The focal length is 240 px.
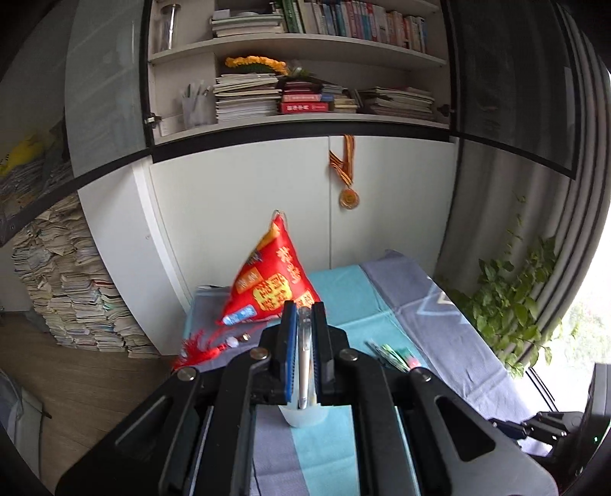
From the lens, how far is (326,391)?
0.216 ft

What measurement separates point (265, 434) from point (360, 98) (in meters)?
1.00

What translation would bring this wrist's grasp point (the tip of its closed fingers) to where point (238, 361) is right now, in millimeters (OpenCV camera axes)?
(-24, 4, -58)

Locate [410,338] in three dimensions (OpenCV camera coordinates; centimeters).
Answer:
(19.7, 17.0, 39.3)

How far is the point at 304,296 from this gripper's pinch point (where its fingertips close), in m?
0.30

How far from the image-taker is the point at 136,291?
63.1cm

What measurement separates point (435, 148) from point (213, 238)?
2.678 ft

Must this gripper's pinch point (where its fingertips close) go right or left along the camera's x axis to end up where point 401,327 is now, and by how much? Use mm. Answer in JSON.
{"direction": "right", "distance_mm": 187}

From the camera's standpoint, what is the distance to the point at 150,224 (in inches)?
21.85

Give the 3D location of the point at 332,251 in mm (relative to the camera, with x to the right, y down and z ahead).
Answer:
(89, 7, 809)

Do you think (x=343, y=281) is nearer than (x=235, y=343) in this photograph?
No

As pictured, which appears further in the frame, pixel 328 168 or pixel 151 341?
pixel 151 341

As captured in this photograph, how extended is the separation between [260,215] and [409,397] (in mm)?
662

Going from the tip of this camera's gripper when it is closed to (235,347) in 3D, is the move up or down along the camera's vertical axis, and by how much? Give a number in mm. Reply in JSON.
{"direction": "down", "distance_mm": 148}

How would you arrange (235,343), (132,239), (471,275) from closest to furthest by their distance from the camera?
(235,343) < (132,239) < (471,275)

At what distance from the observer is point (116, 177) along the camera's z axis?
447 mm

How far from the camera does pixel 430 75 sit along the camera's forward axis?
0.66 m

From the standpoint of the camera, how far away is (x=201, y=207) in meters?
0.62

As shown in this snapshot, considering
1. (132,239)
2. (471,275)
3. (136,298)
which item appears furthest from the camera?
(471,275)

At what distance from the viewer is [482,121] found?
55.3cm

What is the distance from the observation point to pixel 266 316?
40.4 cm

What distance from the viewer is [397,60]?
62.3 centimetres

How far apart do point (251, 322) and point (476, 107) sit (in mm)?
977

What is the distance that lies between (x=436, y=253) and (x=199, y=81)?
1128 mm

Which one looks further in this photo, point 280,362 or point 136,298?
point 136,298

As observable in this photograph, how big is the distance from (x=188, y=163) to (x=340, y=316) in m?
0.55

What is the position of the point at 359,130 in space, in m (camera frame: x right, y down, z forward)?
(0.159, -0.357, 0.629)
